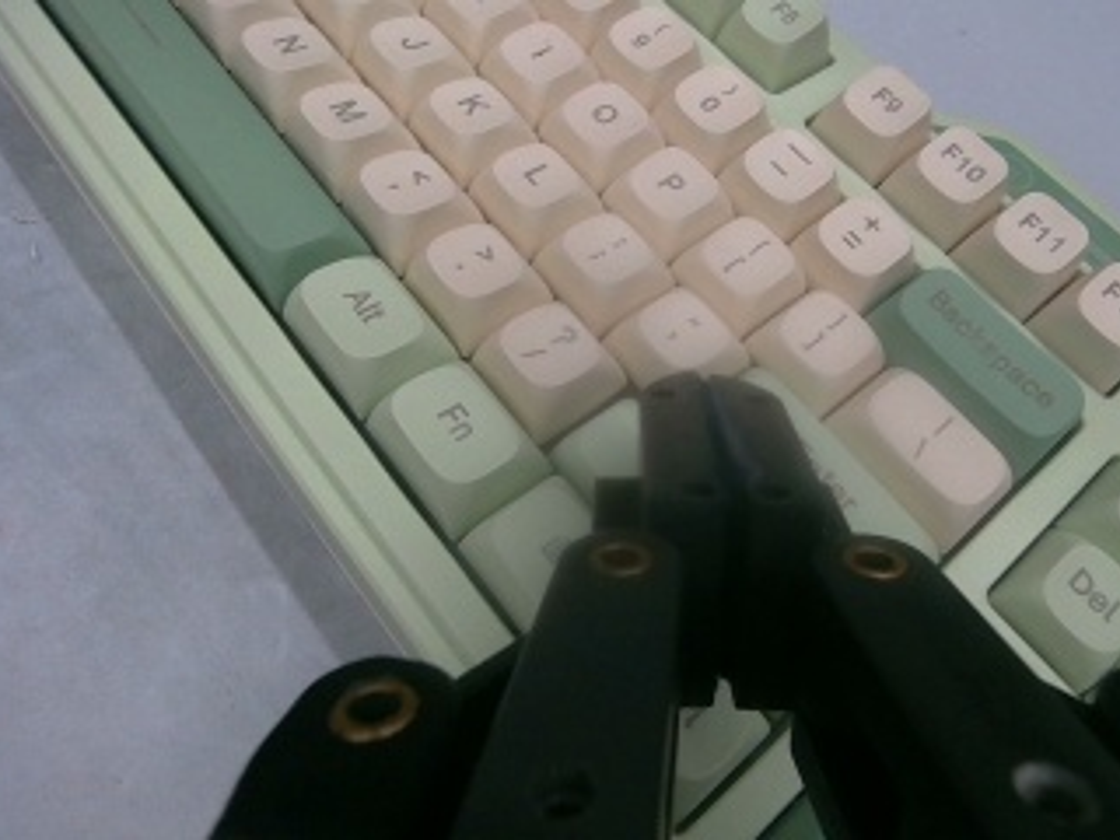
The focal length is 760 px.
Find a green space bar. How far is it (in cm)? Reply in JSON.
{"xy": [260, 201], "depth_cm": 11.8}
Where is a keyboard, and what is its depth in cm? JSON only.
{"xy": [474, 211], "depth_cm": 12.5}
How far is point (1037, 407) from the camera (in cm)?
12.0
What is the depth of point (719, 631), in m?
0.08
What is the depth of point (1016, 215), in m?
0.13
